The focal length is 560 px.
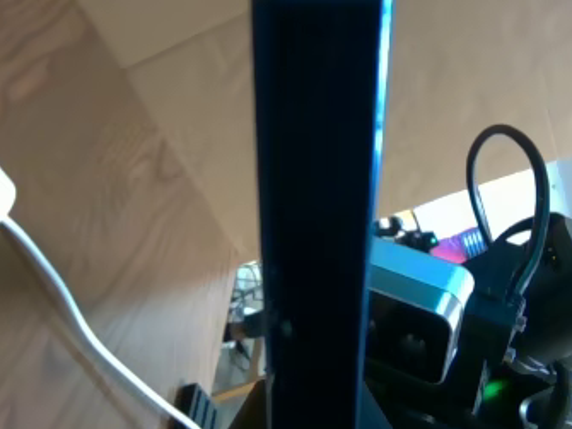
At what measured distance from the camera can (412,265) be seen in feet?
0.594

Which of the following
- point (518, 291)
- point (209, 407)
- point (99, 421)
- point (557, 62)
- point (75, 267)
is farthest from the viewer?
point (557, 62)

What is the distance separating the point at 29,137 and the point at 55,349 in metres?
0.236

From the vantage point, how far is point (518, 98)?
2.727 ft

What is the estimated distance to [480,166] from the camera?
2.985ft

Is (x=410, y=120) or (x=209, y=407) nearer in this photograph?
(x=209, y=407)

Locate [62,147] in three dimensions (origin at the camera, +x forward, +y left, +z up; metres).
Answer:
(0.671, 0.264, 0.079)

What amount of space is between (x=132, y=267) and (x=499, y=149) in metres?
0.596

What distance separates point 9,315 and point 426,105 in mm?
638

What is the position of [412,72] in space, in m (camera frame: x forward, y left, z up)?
(0.830, -0.192, 0.214)

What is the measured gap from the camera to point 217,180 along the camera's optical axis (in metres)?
0.981

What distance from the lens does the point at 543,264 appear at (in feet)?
0.823

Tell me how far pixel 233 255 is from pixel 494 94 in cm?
52.8

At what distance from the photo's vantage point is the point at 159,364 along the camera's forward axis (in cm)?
69.9

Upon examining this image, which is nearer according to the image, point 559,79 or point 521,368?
point 521,368

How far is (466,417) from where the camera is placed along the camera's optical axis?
0.214 meters

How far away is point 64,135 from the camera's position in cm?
68.2
